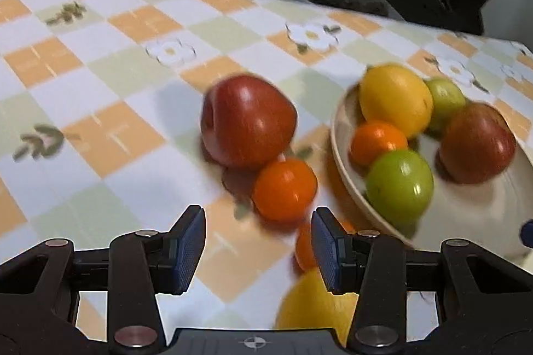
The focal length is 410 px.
Estimate the red apple seen at (247, 121)'s real width, not how big it looks in the image. [centimeters] Reply in plain English.
Answer:
6.0 centimeters wide.
What is the depth value of the yellow fruit seen at (393, 93)? [centimeters] Reply in plain English.
Answer:
Around 29.0 centimeters.
